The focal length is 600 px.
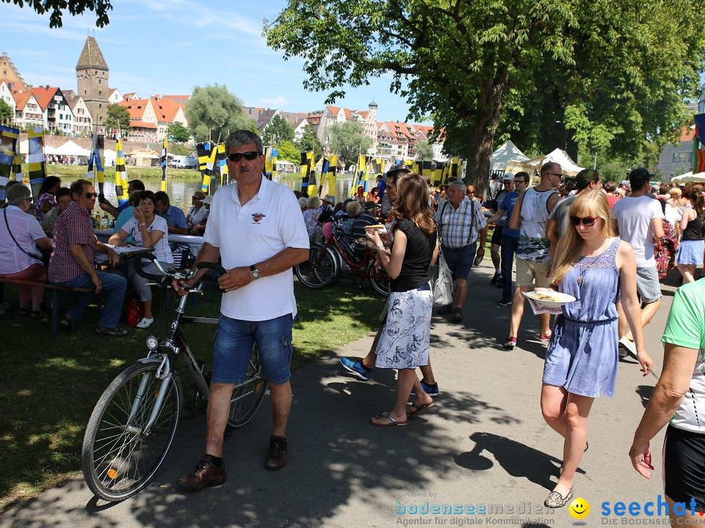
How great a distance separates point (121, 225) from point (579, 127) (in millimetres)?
26924

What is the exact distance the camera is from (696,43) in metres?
28.7

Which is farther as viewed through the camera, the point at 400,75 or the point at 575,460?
the point at 400,75

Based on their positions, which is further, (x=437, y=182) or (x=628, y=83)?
(x=628, y=83)

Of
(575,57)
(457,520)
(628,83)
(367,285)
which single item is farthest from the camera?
(628,83)

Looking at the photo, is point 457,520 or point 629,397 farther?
point 629,397

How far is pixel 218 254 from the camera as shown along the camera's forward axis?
3.73 meters

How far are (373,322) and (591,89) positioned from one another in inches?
643

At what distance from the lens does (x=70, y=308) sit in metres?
6.21

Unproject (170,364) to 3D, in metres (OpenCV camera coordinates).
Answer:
(-1.04, 0.57, 3.40)

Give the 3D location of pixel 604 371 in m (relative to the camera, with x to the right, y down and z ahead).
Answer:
(1.42, 0.60, 3.39)

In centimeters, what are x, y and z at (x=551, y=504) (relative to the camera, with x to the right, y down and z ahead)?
(114, 138, 345)

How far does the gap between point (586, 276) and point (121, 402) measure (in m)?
2.68

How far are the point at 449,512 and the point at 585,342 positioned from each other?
1244 mm

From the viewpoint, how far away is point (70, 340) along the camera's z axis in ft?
19.6

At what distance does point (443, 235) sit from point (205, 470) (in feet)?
17.1

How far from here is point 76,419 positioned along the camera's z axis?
4207 mm

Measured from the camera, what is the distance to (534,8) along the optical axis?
13.9m

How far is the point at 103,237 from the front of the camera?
8.74 metres

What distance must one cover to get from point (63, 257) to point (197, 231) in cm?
467

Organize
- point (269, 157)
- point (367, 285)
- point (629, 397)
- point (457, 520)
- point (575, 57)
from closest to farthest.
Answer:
point (457, 520), point (629, 397), point (367, 285), point (269, 157), point (575, 57)

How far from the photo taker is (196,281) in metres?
3.40

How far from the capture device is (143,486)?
3.37 meters
